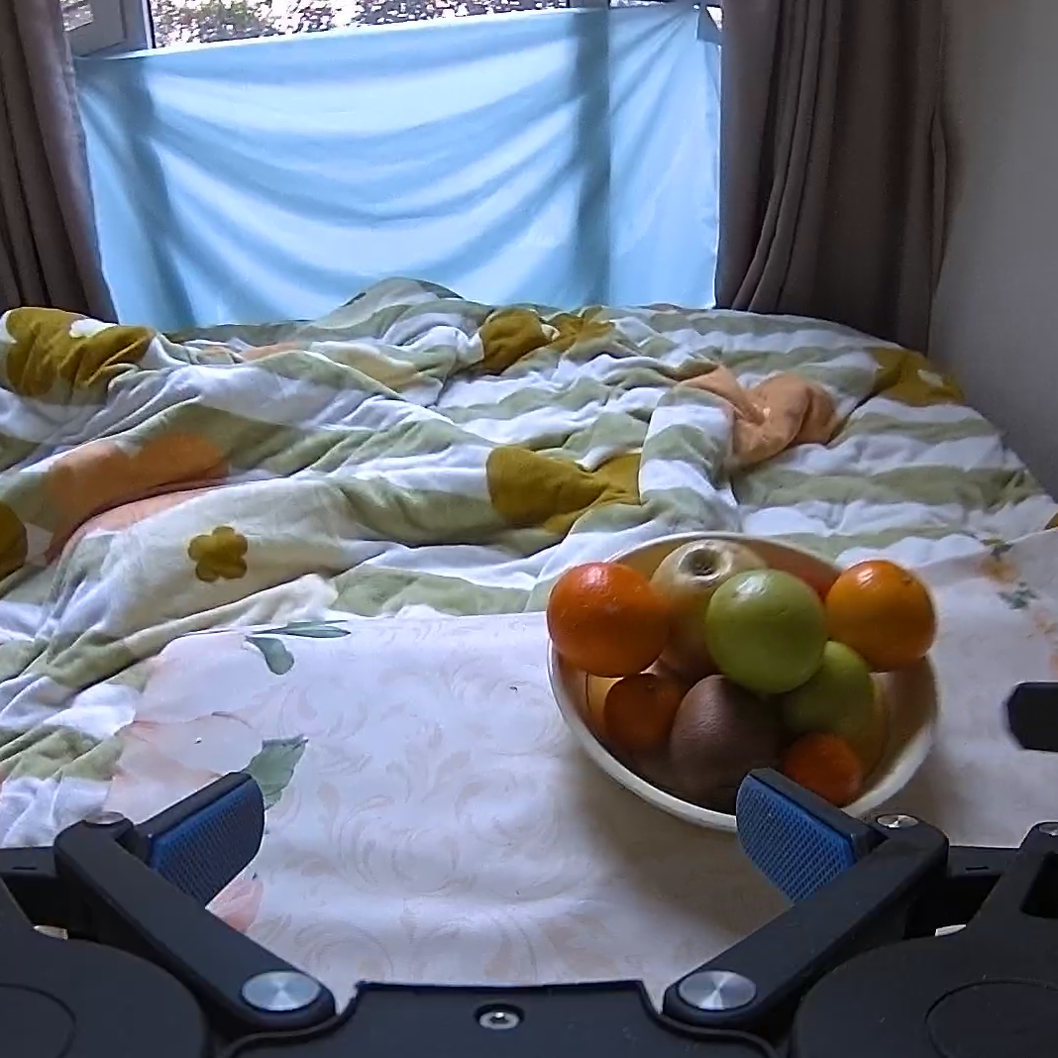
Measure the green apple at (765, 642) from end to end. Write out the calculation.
Real size ≈ 5.2 cm
Edges: (761, 571), (769, 693)
Size in pixels = √((769 − 761)² + (693 − 571)²) = 122 px
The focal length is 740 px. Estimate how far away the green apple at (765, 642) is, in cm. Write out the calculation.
Distance from the camera = focal length × real size ÷ size in pixels = 740 × 5.2 ÷ 122 = 31.5 cm
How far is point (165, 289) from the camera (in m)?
1.384
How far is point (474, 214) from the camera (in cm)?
134.6
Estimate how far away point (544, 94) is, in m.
1.188
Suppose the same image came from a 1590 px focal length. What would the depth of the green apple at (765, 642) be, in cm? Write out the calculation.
Distance from the camera = focal length × real size ÷ size in pixels = 1590 × 5.2 ÷ 122 = 67.8 cm
